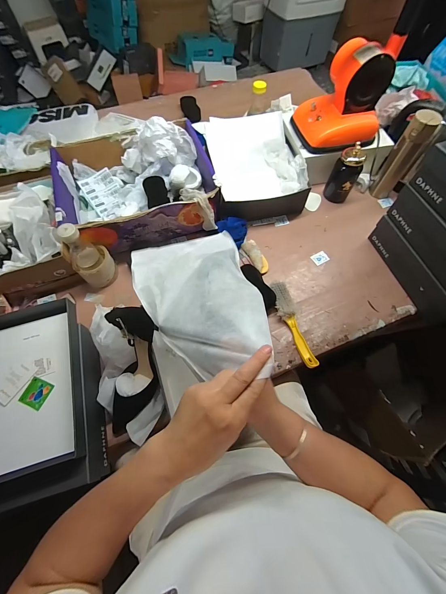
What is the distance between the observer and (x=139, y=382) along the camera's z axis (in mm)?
551

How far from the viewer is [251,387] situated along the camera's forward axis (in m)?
0.273

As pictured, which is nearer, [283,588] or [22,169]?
[283,588]

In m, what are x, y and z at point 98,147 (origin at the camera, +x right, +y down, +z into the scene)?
(-0.373, -0.448, 0.783)

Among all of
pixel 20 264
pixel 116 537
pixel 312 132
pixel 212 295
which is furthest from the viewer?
pixel 312 132

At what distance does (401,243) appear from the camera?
67.1cm

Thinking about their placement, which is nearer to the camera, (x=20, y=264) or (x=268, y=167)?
(x=20, y=264)

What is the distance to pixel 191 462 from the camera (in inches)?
10.29

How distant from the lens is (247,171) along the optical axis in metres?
0.852

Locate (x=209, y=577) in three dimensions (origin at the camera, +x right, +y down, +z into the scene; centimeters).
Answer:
(-1.1, 24.3, 22.7)

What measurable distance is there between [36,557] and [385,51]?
109.3 centimetres

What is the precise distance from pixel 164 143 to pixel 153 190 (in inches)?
4.88

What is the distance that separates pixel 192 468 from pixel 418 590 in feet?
0.611

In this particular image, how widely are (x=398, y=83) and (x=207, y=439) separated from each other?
1301 mm

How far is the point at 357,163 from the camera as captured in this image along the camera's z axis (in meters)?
0.729

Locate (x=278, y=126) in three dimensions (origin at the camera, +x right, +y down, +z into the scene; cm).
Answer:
(16.9, -52.4, 80.4)

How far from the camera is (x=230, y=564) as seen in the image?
23.4 centimetres

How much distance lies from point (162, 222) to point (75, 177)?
32.9 cm

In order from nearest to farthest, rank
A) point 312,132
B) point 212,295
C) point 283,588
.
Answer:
point 283,588 < point 212,295 < point 312,132

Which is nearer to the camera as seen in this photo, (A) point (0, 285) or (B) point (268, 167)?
(A) point (0, 285)

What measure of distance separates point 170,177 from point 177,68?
2017mm

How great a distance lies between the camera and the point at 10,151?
76.8 cm

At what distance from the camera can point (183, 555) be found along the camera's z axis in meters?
0.248
